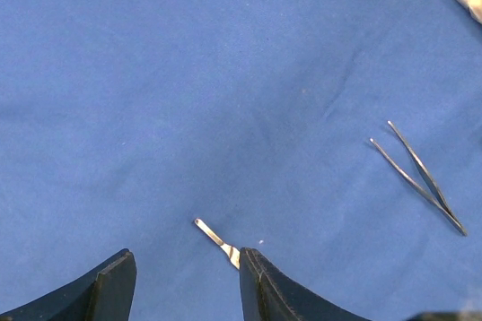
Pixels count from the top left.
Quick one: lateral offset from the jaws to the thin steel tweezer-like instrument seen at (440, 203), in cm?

right 16.5 cm

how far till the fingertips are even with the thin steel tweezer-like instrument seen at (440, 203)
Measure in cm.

around 7.0 cm

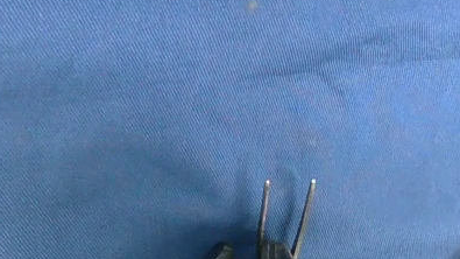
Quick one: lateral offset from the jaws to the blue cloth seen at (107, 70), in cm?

left 3.2 cm

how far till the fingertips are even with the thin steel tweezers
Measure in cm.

around 1.4 cm

